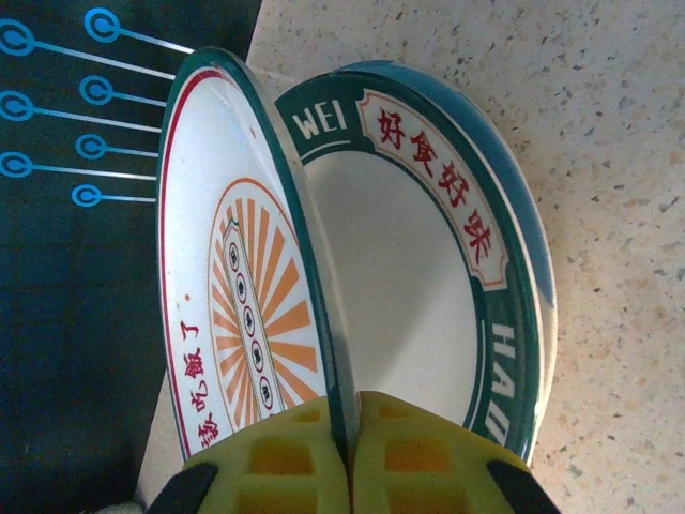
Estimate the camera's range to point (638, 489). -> The camera is 11.8 centimetres from point (638, 489).
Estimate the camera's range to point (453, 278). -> The camera is 14.4 centimetres from point (453, 278).
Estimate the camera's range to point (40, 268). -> The camera is 29.9 centimetres from point (40, 268).
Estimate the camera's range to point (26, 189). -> The camera is 26.2 centimetres from point (26, 189).
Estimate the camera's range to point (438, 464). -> The camera is 6.9 centimetres from point (438, 464).
